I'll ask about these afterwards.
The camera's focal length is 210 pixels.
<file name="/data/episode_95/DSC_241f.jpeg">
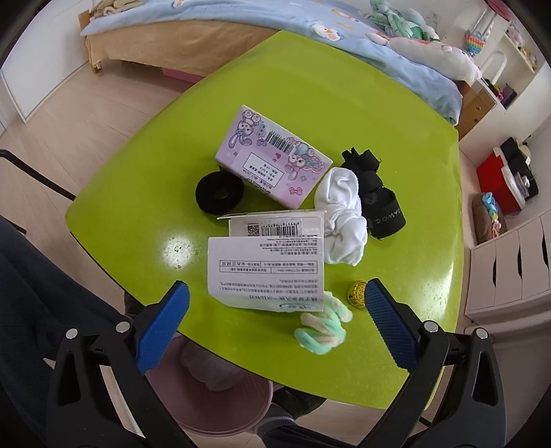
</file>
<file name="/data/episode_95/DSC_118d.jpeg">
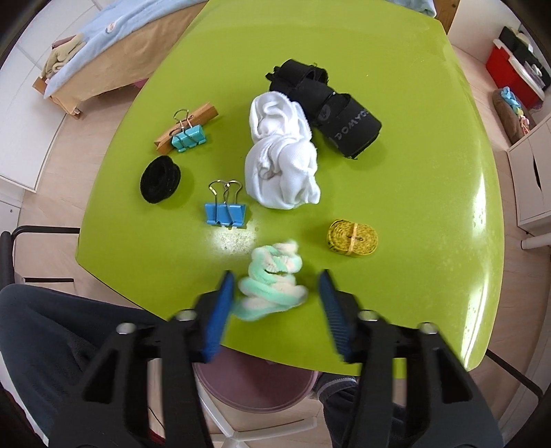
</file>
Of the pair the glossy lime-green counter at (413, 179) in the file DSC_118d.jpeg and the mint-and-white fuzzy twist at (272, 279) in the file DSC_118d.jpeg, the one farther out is the glossy lime-green counter.
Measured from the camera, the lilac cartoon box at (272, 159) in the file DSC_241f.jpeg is 122 mm away.
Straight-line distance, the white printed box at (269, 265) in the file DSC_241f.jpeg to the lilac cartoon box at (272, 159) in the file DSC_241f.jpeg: 62 mm.
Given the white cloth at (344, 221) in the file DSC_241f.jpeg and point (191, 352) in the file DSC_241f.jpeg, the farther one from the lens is point (191, 352) in the file DSC_241f.jpeg.
